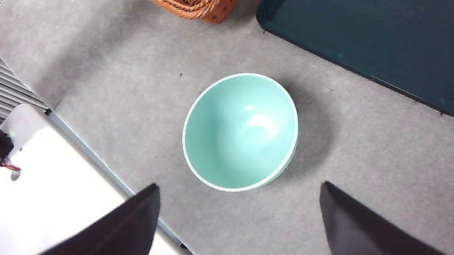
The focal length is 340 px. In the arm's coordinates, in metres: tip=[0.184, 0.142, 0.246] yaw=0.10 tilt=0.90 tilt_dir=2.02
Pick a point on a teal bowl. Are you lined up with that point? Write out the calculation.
Teal bowl: pixel (240, 128)
Where the gripper would land if it went straight down: (334, 244)
Error right in the picture ≈ -0.087 m
Error up in the picture ≈ 0.122 m
Picture right, in the arm's axes = (cos(yaw), sin(yaw)) = (cos(0.10), sin(0.10)) = (0.995, 0.100)
Picture up, in the arm's axes = (-sin(yaw), cos(yaw)) = (-0.100, 0.995)
Move = error right × picture right + error up × picture up = -0.087 × (0.995, 0.100) + 0.122 × (-0.100, 0.995) = (-0.099, 0.113) m
New position = tip + move = (0.184, 0.142) + (-0.099, 0.113) = (0.085, 0.255) m
Length of the move = √((-0.099)² + 0.113²) = 0.150 m
Lined up (within 0.02 m)? 0.150 ≥ 0.02, so no
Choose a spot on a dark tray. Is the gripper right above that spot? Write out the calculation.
Dark tray: pixel (377, 4)
Where the gripper would land if it went straight down: (334, 244)
Error right in the picture ≈ 0.076 m
Error up in the picture ≈ 0.243 m
Picture right, in the arm's axes = (cos(yaw), sin(yaw)) = (cos(0.10), sin(0.10)) = (0.995, 0.100)
Picture up, in the arm's axes = (-sin(yaw), cos(yaw)) = (-0.100, 0.995)
Move = error right × picture right + error up × picture up = 0.076 × (0.995, 0.100) + 0.243 × (-0.100, 0.995) = (0.051, 0.249) m
New position = tip + move = (0.184, 0.142) + (0.051, 0.249) = (0.235, 0.391) m
Length of the move = √(0.051² + 0.249²) = 0.254 m
Lined up (within 0.02 m)? 0.254 ≥ 0.02, so no
